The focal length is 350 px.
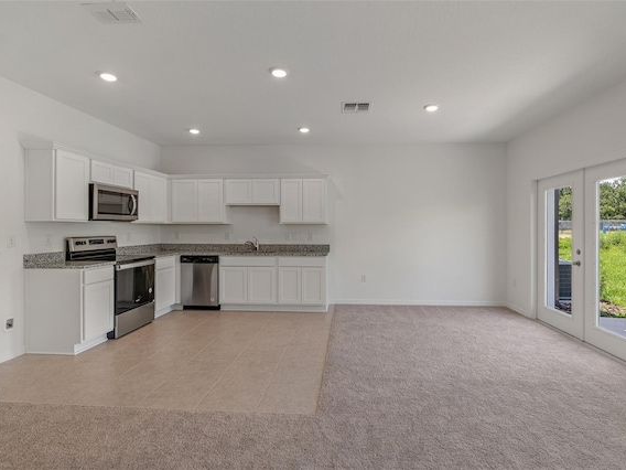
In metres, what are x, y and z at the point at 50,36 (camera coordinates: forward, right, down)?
(2.64, -2.01, -1.51)

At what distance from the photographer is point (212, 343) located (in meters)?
3.95

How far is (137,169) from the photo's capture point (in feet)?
16.2

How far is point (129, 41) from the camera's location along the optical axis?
8.80 feet

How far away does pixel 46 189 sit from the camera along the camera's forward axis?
141 inches

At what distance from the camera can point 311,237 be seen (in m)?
6.01

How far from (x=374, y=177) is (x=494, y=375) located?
12.2ft

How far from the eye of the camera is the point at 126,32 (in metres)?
2.56

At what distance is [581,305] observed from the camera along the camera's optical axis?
4016 mm

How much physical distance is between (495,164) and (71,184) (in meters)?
6.09

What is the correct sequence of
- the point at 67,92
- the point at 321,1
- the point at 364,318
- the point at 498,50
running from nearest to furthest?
the point at 321,1 < the point at 498,50 < the point at 67,92 < the point at 364,318

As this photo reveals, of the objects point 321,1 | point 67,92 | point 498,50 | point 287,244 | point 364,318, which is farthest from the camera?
point 287,244

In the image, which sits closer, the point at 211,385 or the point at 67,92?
the point at 211,385

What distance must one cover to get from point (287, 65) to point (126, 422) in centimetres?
303

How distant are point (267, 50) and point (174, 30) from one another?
27.4 inches

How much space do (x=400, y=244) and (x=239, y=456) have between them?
452 centimetres

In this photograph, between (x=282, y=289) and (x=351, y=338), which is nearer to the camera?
(x=351, y=338)

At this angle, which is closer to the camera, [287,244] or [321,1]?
[321,1]

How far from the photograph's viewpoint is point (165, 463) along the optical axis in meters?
1.91

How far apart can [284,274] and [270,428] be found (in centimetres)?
328

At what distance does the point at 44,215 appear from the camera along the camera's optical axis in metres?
3.58

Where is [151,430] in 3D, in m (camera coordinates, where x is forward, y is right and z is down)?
(2.22, -1.04, 1.26)

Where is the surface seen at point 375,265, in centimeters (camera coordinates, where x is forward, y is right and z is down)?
(595, 107, 52)
